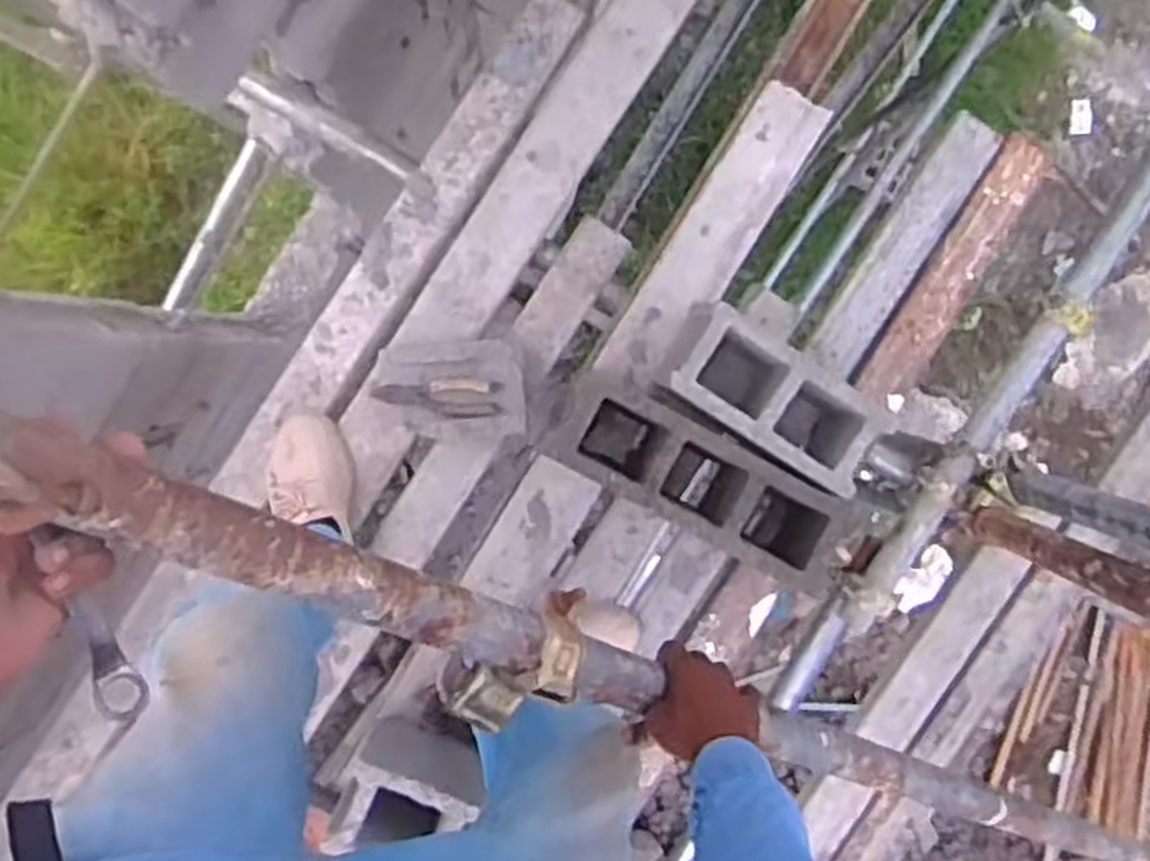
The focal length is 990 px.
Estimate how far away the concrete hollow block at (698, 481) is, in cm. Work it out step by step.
Edge pixels: (566, 407), (835, 554)
Physical size ~ 41.3 cm
Size in pixels = sqrt((835 - 566)**2 + (554 - 407)**2) = 307 px
Distance from the camera = focal length * physical size / size in pixels = 990 * 41.3 / 307 = 133.2 cm
